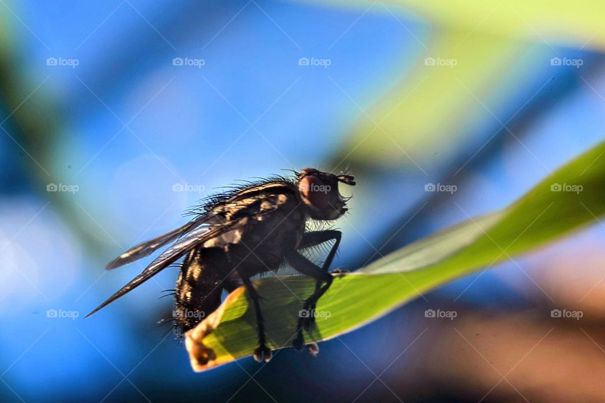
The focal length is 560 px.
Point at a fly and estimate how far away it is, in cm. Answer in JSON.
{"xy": [246, 247], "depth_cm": 2.5}
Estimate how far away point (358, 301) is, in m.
0.02
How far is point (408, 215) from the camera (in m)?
0.03
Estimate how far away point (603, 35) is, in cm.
2.7
